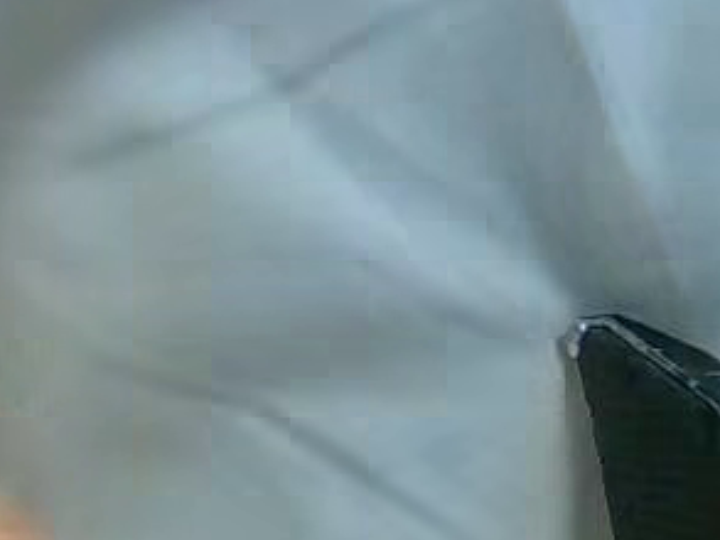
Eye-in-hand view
Along the camera's viewing axis, the pillow near [411, 244] is 119 mm out.
Along the camera's viewing axis, point [480, 163] is 114 mm out.
The camera is separated from point [404, 18] by 112 mm.
Point [288, 65] sits 120 mm from the camera.
Looking through the camera, point [681, 13] is about 101 mm away.
